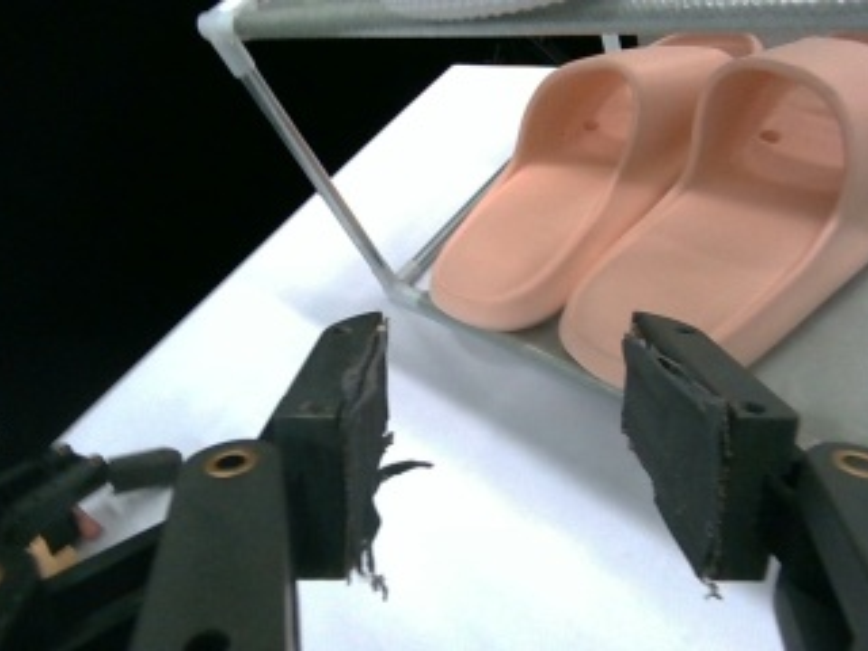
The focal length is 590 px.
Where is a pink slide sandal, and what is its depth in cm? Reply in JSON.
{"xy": [844, 117], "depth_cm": 23.2}
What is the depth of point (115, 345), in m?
0.966
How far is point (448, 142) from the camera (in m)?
0.487
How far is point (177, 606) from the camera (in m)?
0.052
